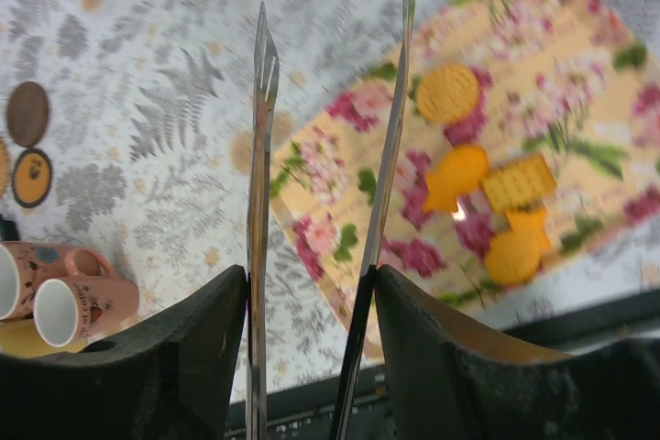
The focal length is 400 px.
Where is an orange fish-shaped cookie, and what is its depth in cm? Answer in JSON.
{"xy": [458, 173], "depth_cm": 30.5}
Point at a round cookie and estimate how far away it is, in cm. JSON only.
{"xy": [447, 89], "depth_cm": 31.3}
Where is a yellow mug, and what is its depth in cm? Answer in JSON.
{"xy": [10, 338], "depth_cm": 42.2}
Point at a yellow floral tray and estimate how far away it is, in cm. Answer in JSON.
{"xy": [582, 104], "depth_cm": 28.7}
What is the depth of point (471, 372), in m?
0.06
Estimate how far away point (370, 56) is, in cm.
35.3
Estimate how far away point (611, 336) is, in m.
0.29
